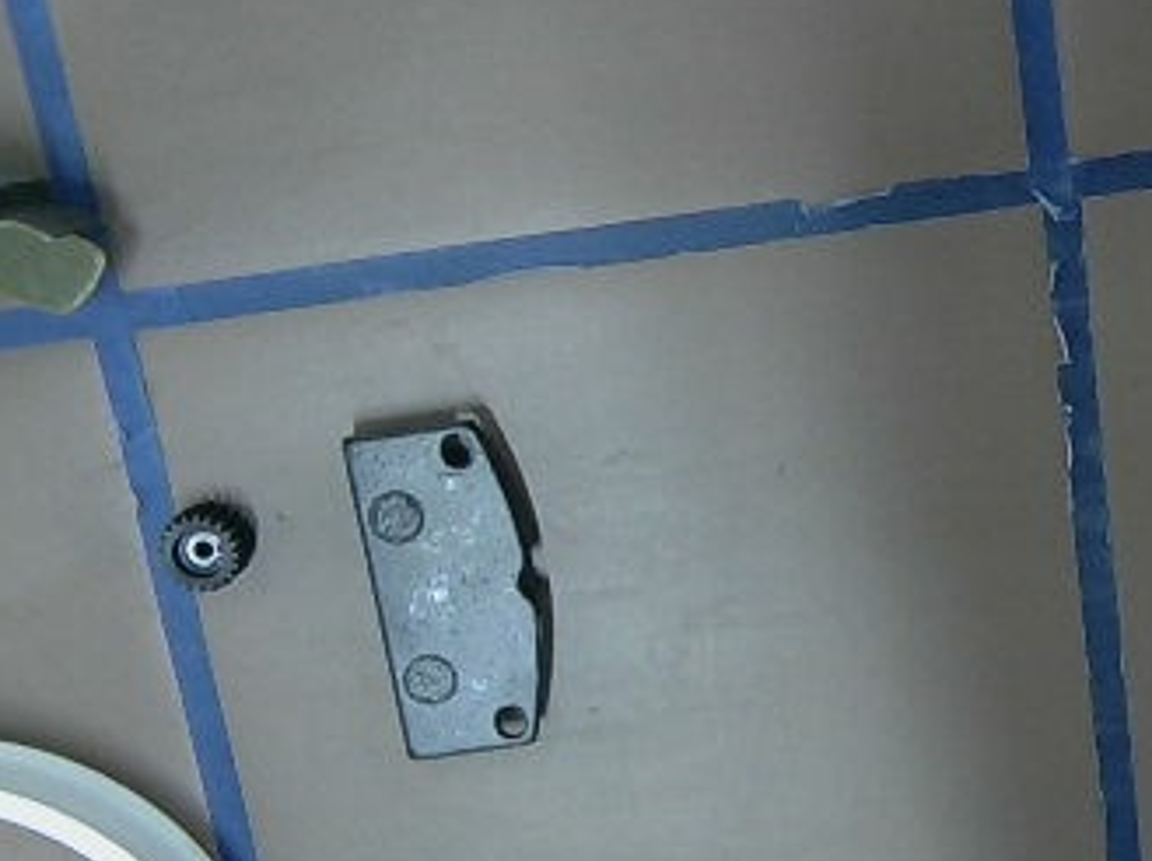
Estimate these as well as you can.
Operator: Compared to 2 in, is the gear wider? Format: JSON
Robot: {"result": false}
Operator: i need the depth for the gear
Report lengths in inches. Roughly is fine. Format: JSON
Robot: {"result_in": 16}
